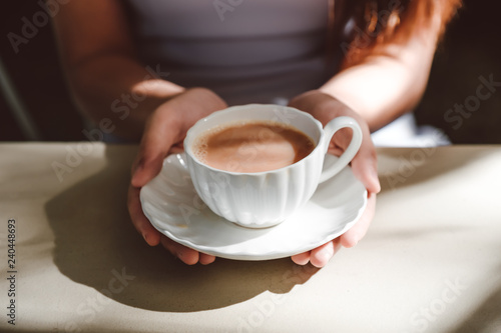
The white coffee cup at (267, 184) width? No need to be exact. Reply in plain English.
I'd estimate 0.08 m.
Could you tell me how long the white saucer at (246, 242) is in the real world? No need to be exact. Reply in plain English.
About 0.15 m, I think.
What would a ruler say the white coffee cup at (267, 184) is, lengthwise? No need to be exact. Reply in plain English.
Looks like 0.11 m.
